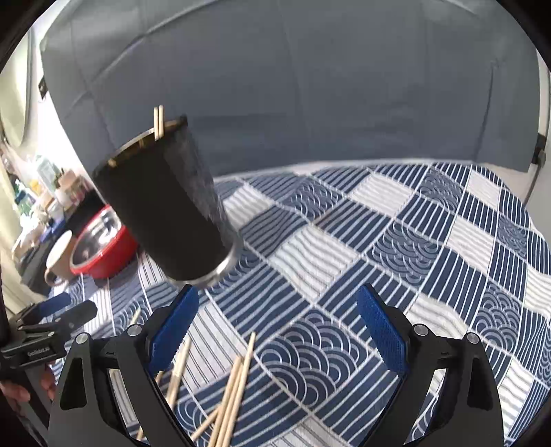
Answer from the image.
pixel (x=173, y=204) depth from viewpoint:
16.1cm.
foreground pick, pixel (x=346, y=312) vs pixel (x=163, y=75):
Pixel (x=346, y=312).
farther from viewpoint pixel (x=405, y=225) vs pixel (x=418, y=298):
Pixel (x=405, y=225).
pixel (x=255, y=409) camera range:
12.6cm.
